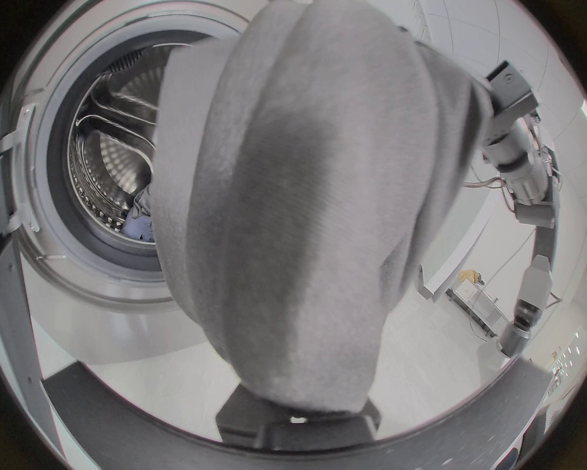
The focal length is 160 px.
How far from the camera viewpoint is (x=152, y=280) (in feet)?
0.591

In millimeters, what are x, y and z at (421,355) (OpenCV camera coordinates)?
(759, 713, 634)

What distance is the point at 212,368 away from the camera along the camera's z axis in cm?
32.9

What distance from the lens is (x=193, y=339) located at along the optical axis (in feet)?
1.078

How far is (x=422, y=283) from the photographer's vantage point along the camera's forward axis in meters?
1.369

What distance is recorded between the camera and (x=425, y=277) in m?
1.407

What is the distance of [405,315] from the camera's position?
93.1 cm

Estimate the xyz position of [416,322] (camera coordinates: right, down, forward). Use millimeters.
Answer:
(903, 644, 895)

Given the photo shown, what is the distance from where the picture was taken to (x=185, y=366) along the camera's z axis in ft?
0.969

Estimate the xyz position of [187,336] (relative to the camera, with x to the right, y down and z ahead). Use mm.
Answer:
(-261, 251, 307)

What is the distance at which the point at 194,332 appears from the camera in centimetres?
31.5

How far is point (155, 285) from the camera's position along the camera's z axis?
18.7 centimetres
